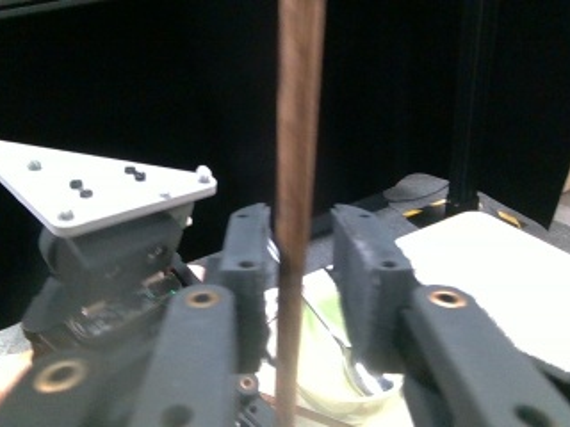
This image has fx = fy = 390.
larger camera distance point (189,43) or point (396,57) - point (396,57)
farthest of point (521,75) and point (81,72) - point (521,75)
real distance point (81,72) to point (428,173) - 141 centimetres
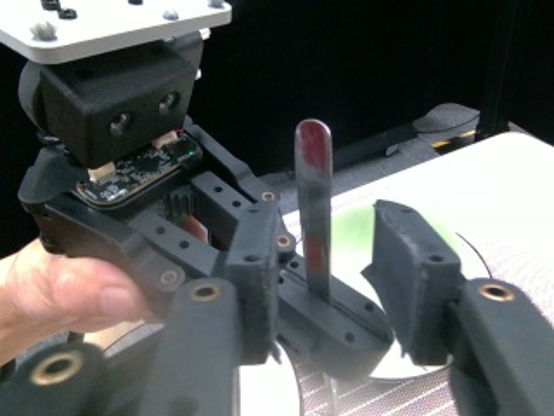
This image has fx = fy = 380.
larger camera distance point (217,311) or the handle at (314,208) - the handle at (314,208)
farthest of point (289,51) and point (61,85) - point (289,51)
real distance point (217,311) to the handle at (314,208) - 6 centimetres
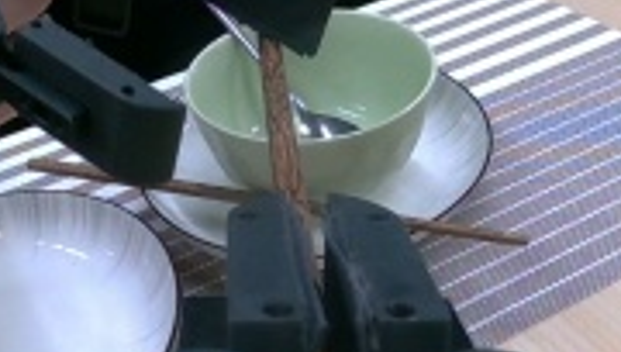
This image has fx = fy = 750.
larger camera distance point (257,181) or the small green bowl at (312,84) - the small green bowl at (312,84)
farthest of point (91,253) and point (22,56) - point (91,253)
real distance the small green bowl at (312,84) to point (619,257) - 18 centimetres
